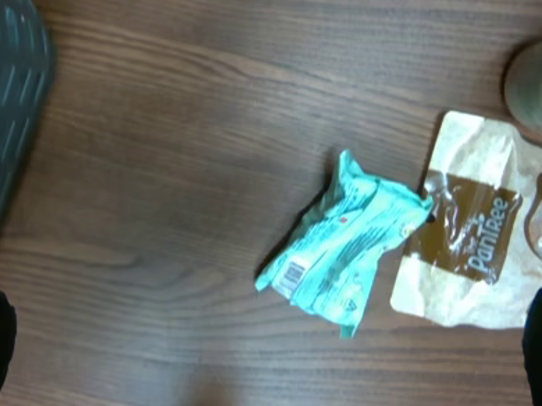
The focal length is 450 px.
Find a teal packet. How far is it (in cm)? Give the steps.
Pixel: (368, 213)
Opposite edges: (303, 308), (385, 179)
Span in pixels = √((385 - 303)² + (308 - 179)²) = 153 px
Actual span ≈ 11.1 cm
Depth = focal length · actual span / span in pixels = 450 · 11.1 / 153 = 32.6 cm
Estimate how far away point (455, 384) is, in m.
0.36
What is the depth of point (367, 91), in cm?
32.9
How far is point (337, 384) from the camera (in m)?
0.36
